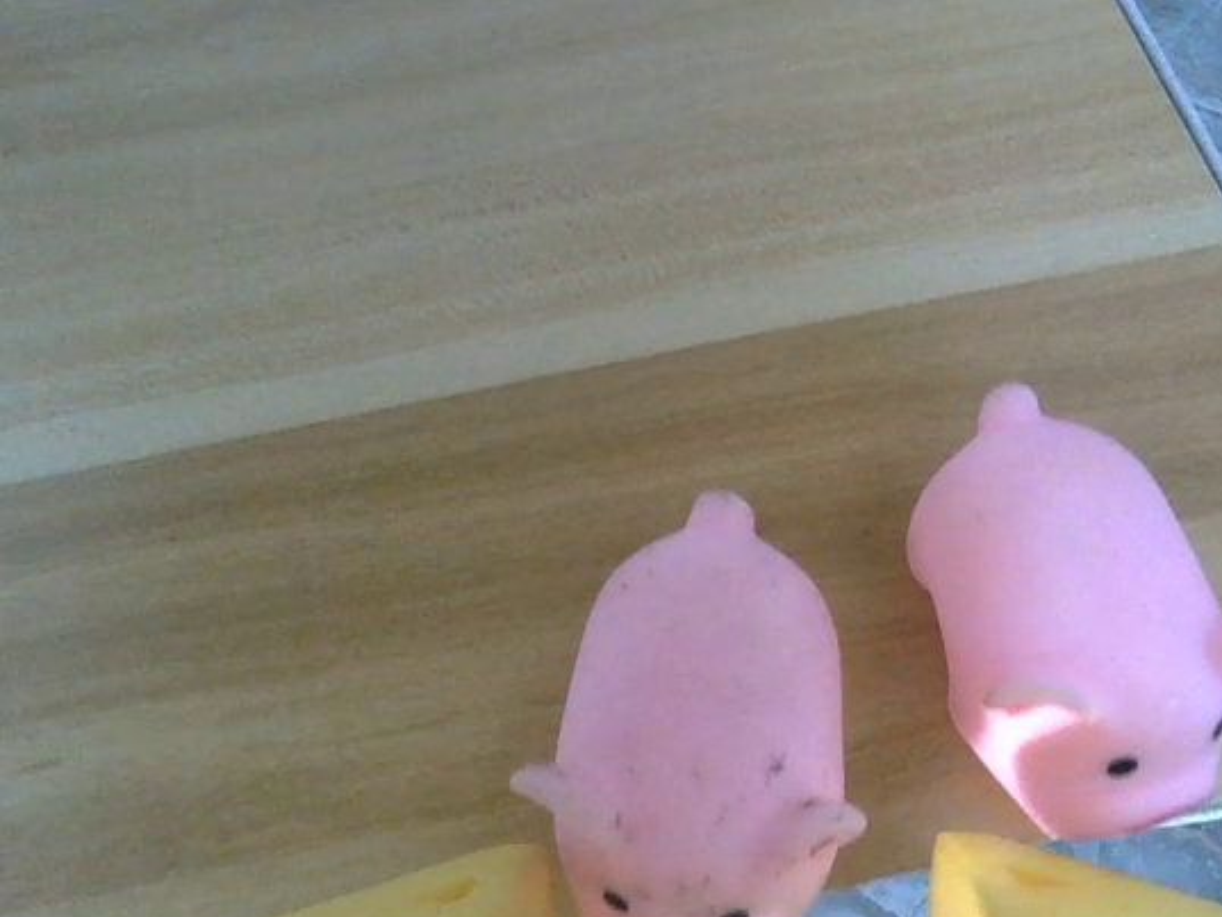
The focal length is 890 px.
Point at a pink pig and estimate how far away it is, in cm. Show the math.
Location: (1100, 663)
Opposite edges: (925, 495), (1218, 761)
Span in the image = √((1218 - 925)² + (761 - 495)²) = 396 px
True span ≈ 4.1 cm
Depth = focal length · true span / span in the image = 890 · 4.1 / 396 = 9.2 cm
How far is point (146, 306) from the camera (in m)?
0.139
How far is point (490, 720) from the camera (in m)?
0.112
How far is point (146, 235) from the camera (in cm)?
14.4
